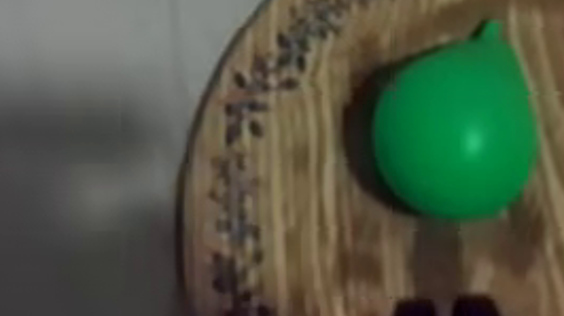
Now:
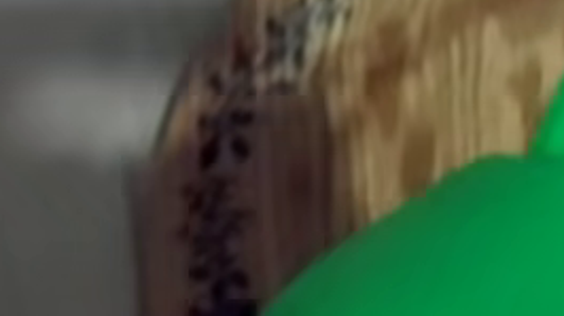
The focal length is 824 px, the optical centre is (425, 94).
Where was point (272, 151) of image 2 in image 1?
[279, 132]
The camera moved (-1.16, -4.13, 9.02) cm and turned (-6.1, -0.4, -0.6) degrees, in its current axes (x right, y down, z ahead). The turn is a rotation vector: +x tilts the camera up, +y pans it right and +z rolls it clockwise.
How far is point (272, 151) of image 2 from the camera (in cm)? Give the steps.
Match in image 1: (279, 132)
Lens distortion: small
Corrected for the turn = (279, 132) rotated by (6.1, 0.4, 0.6) degrees = (285, 43)
Parallax in y = 43 - 151 = -108 px
Pixels from centre = 43 - 94 = -51 px
Depth = (focal length * move down - pixels from centre * move ahead) / parallax = (824 * (-4.13) - (-51) * 9.02) / (-108) = (-3403.12 - (-460.02)) / (-108) = -2943.1 / (-108) = 27.3 cm
